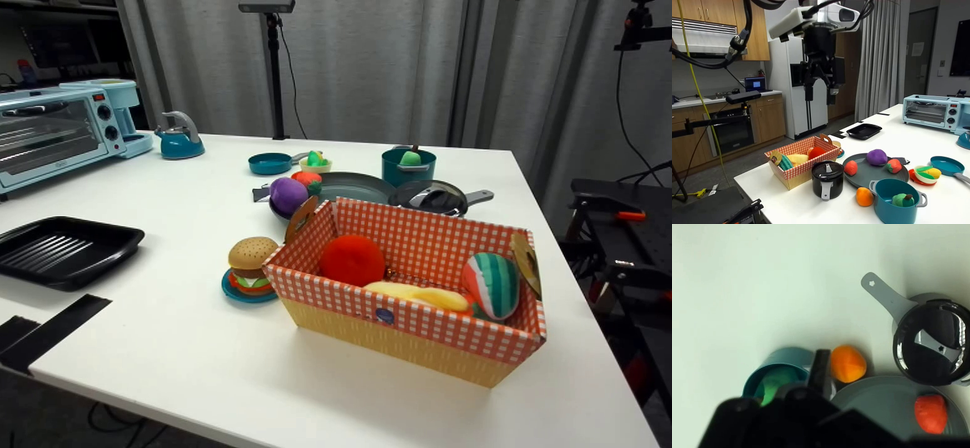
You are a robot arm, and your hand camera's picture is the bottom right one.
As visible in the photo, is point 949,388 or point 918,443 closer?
point 918,443

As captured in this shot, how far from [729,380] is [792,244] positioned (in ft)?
0.805

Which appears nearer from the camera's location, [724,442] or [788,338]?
[724,442]

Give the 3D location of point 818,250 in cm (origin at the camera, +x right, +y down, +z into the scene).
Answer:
(-0.3, -12.6, 48.6)

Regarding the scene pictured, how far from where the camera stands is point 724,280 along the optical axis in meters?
0.518

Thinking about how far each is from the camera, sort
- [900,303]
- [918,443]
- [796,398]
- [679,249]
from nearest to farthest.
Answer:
[918,443], [796,398], [900,303], [679,249]

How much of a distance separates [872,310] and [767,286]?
0.538 ft

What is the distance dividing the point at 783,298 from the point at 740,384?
0.164 m

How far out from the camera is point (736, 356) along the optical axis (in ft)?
1.815

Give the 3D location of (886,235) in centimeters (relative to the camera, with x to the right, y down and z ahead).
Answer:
(9.4, -14.5, 46.8)

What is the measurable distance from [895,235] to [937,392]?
0.808 ft

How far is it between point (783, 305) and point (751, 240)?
104 millimetres

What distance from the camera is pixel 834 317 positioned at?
514 millimetres

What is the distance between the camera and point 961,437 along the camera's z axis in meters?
0.096

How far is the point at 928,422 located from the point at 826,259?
284mm

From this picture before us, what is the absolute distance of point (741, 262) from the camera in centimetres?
50.6

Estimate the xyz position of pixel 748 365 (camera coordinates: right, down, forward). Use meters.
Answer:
(-0.115, 0.047, 0.556)

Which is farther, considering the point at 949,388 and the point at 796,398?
the point at 949,388

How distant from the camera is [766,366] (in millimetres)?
469

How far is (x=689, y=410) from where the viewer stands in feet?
1.945

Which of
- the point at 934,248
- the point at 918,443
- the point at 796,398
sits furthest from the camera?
the point at 934,248

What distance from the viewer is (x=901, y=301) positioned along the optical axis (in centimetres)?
42.1

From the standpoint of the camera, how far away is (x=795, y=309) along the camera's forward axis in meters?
0.518
